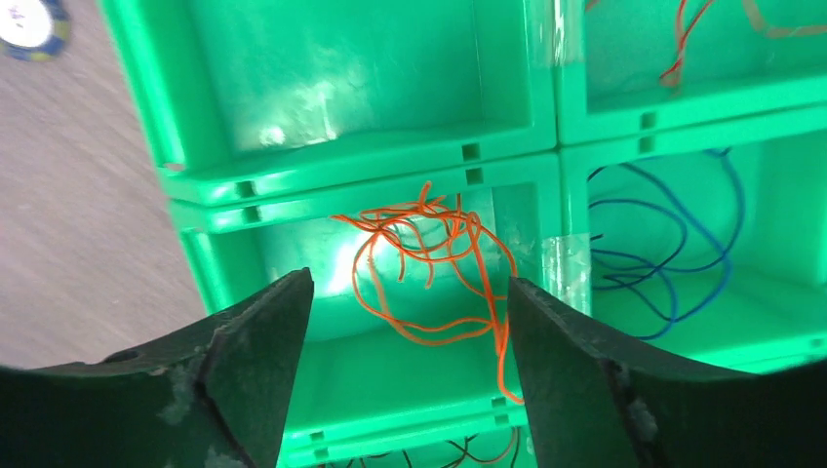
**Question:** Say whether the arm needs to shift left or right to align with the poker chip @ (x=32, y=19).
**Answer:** I'm going with left.

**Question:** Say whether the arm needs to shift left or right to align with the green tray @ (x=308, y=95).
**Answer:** I'm going with left.

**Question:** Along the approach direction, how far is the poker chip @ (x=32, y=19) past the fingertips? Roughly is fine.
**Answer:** The poker chip @ (x=32, y=19) is 0.13 m ahead.

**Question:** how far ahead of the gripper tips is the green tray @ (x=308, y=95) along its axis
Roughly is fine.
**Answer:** The green tray @ (x=308, y=95) is 0.12 m ahead.

